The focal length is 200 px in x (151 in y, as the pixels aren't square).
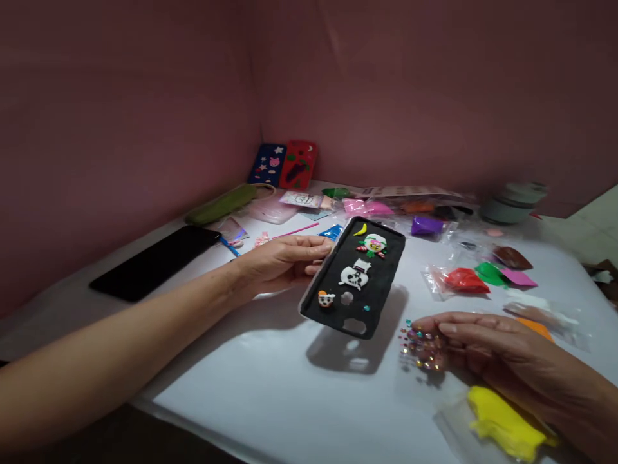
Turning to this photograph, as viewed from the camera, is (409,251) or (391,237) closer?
(391,237)

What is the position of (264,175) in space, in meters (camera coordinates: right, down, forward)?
(-0.117, -0.199, 0.543)

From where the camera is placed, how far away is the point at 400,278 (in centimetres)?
29.2

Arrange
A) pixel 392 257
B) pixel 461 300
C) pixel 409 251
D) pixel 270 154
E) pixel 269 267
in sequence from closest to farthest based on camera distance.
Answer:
1. pixel 269 267
2. pixel 392 257
3. pixel 461 300
4. pixel 409 251
5. pixel 270 154

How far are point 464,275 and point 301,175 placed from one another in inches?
17.14

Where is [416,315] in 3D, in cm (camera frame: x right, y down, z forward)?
(13.3, 13.6, 24.5)

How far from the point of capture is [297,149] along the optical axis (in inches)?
20.31

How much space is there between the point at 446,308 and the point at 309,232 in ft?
0.823

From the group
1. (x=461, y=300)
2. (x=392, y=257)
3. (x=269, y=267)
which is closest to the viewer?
(x=269, y=267)

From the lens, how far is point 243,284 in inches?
8.24

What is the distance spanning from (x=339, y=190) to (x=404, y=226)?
16.5 centimetres

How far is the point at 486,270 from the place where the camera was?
30.4cm

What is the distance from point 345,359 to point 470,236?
1.186 feet

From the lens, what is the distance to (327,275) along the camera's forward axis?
0.670 ft

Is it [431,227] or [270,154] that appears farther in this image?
[270,154]

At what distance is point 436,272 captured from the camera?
28.6cm

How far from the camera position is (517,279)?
27.8 cm

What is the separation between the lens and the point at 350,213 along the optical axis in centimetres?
41.8

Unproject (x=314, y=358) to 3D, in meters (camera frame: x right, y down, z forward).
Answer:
(0.005, 0.167, 0.203)

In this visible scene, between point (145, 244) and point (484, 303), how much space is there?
19.74 inches

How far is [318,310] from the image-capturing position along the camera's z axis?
0.188 m

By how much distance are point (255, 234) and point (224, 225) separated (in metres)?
0.075

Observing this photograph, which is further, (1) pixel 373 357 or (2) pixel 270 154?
(2) pixel 270 154
